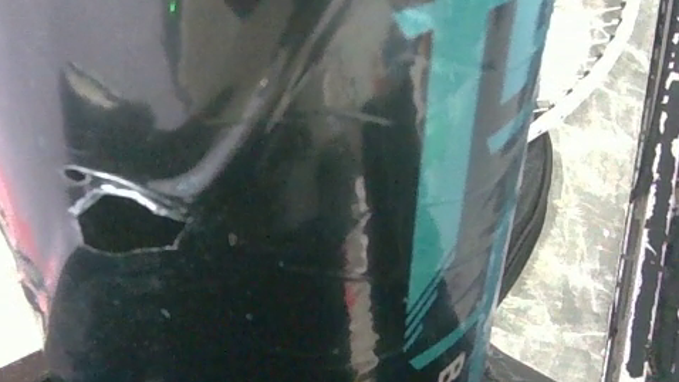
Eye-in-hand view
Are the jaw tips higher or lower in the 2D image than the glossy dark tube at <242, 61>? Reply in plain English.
In the 2D image, the jaw tips appear lower than the glossy dark tube at <242, 61>.
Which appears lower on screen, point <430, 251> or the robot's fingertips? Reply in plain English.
In the image, the robot's fingertips appear lower than point <430, 251>.
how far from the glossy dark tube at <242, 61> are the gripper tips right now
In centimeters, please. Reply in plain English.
About 10.2 centimeters straight-line.
